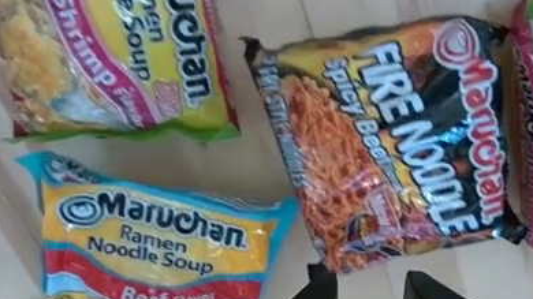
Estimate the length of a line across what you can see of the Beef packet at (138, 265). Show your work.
Physical span ≈ 11.8 cm
Endpoints: (42, 247), (262, 290)
Span in pixels = √((262 - 42)² + (290 - 247)²) = 224 px
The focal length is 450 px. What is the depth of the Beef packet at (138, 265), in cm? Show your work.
Distance from the camera = focal length · physical span / span in pixels = 450 · 11.8 / 224 = 23.7 cm
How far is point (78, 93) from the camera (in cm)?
20.9
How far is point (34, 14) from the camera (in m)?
0.19
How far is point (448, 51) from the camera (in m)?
0.18
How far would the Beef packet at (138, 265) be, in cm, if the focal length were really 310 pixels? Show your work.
Distance from the camera = focal length · physical span / span in pixels = 310 · 11.8 / 224 = 16.3 cm
